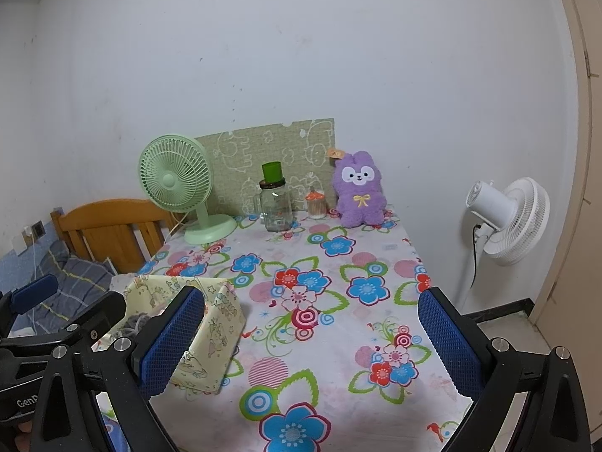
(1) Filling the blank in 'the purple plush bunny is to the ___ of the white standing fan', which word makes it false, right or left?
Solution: Right
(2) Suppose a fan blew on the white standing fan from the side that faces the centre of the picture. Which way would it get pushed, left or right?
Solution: Right
